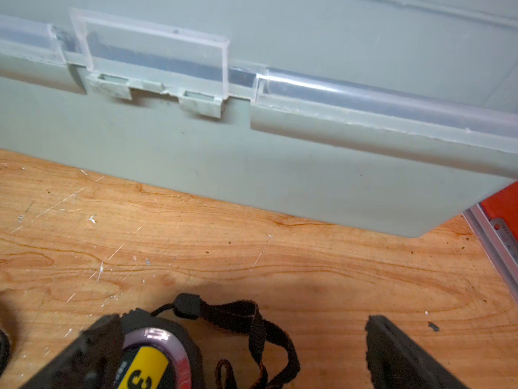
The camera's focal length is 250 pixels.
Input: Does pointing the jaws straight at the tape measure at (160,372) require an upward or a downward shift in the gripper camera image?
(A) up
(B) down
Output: (B) down
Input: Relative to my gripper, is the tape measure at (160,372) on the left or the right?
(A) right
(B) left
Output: (B) left
